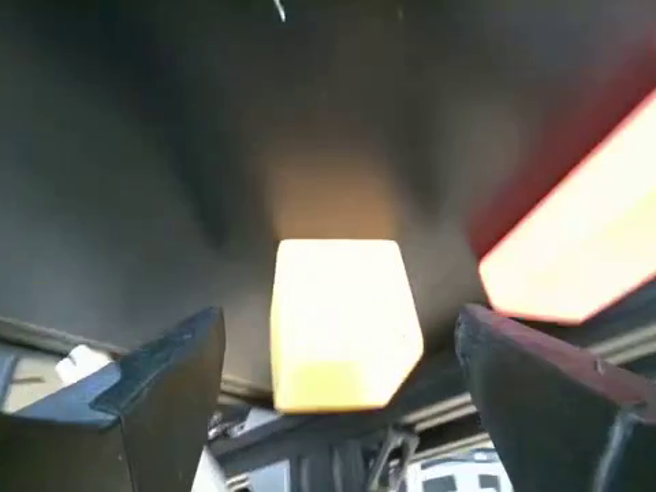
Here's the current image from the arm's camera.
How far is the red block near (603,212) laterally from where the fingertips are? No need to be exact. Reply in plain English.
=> 56 mm to the right to line up with the red block near (603,212).
